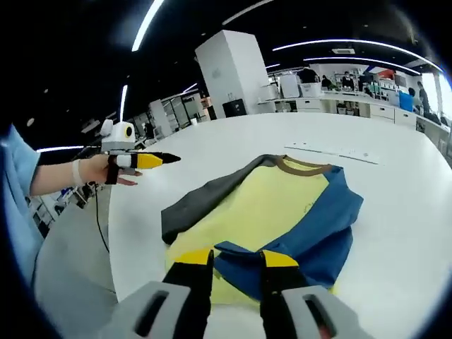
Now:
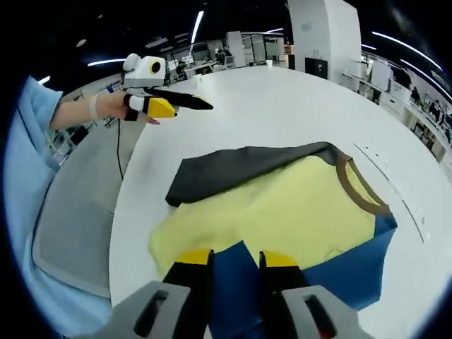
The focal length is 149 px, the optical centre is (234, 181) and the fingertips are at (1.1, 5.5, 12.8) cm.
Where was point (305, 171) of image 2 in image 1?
[257, 177]
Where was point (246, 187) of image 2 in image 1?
[220, 206]
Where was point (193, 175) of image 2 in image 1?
[179, 214]
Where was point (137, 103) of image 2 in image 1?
[124, 160]
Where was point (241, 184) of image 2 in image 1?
[215, 207]
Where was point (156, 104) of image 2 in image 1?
[145, 157]
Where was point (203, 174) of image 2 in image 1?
[185, 211]
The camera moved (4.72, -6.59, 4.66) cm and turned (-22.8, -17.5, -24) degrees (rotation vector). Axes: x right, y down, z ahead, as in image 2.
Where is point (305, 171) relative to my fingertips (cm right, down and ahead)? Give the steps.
Same point in image 1: (257, 177)
Lens distortion: small
With the camera's turn undone = (257, 177) rotated by (22.8, 17.5, 24) degrees = (325, 134)
Shift in y = 134 - 171 = -37 px
Pixels from centre = 134 - 181 = -47 px
Depth = (focal length * move down - pixels from centre * move ahead) / shift = (149 * (-6.59) - (-47) * 4.66) / (-37) = (-981.91 - (-219.02)) / (-37) = -762.89 / (-37) = 20.6 cm
Right of the camera: about 10.7 cm
Down from the camera: about -1.5 cm
From the fingertips = (right, down, depth) - fingertips = (10.7, -1.5, 20.6) - (1.1, 5.5, 12.8) = (9.6, -7.0, 7.8) cm
If I closed now, would that point be between the fingertips? no
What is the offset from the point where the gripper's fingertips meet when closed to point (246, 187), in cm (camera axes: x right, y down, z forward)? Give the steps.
Same point in image 1: (220, 206)
Lens distortion: small
With the camera's turn undone = (220, 206) rotated by (22.8, 17.5, 24) degrees = (269, 149)
Shift in y = 149 - 187 = -38 px
Pixels from centre = 149 - 181 = -32 px
Depth = (focal length * move down - pixels from centre * move ahead) / shift = (149 * (-6.59) - (-32) * 4.66) / (-38) = (-981.91 - (-149.12)) / (-38) = -832.79 / (-38) = 21.9 cm
Right of the camera = (x - centre x) * depth / focal length = (246 - 234) * 21.9 / 149 = 1.8 cm
Down from the camera = (y - centre y) * depth / focal length = (187 - 181) * 21.9 / 149 = 0.9 cm
From the fingertips = (right, down, depth) - fingertips = (1.8, 0.9, 21.9) - (1.1, 5.5, 12.8) = (0.7, -4.6, 9.1) cm
If I closed now, would that point be between the fingertips? no
